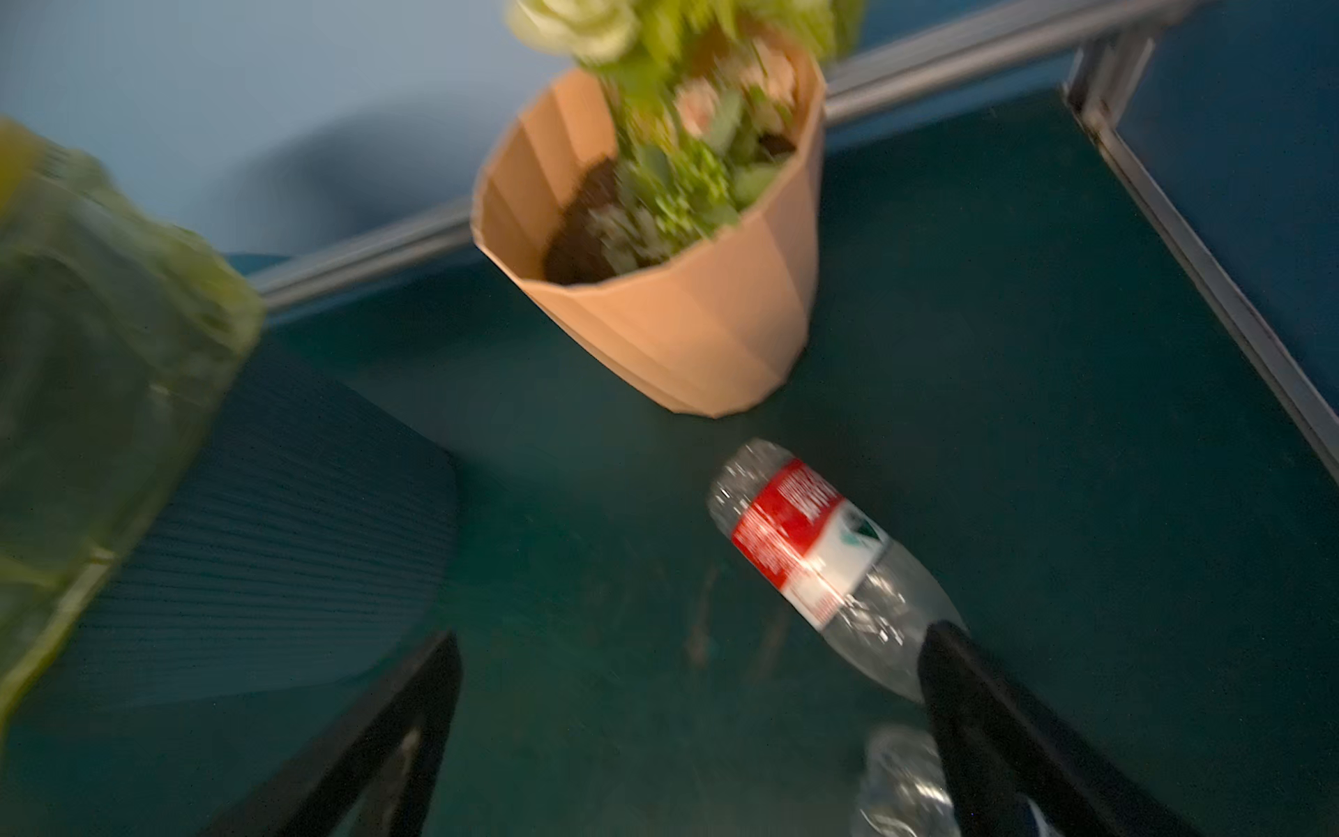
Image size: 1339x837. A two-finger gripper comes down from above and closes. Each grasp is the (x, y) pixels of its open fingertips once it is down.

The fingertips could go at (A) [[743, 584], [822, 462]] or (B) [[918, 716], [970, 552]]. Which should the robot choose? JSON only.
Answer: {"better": "A", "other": "slips"}

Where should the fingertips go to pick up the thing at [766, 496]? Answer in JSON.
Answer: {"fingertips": [[773, 615], [868, 499]]}

